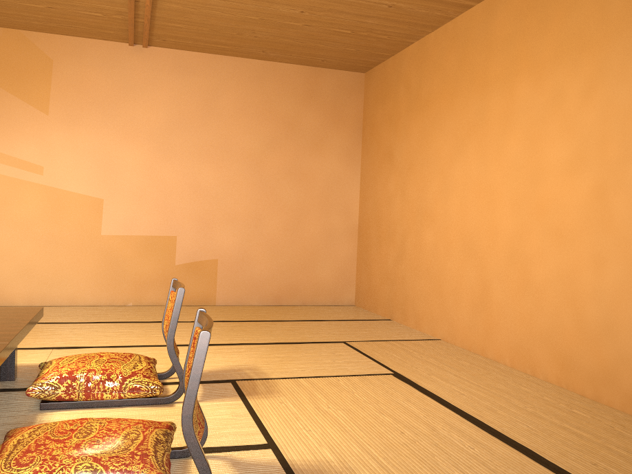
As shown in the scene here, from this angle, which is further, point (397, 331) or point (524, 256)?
point (397, 331)

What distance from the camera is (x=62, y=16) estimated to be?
17.0 ft

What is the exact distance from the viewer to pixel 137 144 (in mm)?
5922

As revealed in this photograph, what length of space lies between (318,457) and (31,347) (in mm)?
2507

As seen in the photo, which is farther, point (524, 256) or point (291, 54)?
point (291, 54)

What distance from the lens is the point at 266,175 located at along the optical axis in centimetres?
629

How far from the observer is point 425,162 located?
513 cm

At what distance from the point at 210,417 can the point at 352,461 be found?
75cm

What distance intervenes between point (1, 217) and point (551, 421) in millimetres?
4958

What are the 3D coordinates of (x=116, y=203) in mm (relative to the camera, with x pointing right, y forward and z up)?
(-1905, 5882, 321)

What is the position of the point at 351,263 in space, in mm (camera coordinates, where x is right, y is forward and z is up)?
(388, 6591, -291)

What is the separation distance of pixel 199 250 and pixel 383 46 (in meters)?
2.63

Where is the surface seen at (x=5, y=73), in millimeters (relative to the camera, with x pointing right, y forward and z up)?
(-2788, 5575, 1460)

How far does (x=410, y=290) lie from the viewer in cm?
532

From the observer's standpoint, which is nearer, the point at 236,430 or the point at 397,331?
the point at 236,430

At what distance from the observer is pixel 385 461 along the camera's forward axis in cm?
223

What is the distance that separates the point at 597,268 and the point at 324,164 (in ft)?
12.1

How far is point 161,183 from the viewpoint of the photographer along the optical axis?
5994 mm

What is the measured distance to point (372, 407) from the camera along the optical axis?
2.89 m

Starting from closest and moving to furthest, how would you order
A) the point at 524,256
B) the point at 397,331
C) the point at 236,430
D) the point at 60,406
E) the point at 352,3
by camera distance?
the point at 236,430 → the point at 60,406 → the point at 524,256 → the point at 352,3 → the point at 397,331

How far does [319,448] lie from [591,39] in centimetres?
258

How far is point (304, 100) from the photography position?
20.9 ft

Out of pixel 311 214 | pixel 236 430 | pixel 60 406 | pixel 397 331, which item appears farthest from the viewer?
pixel 311 214
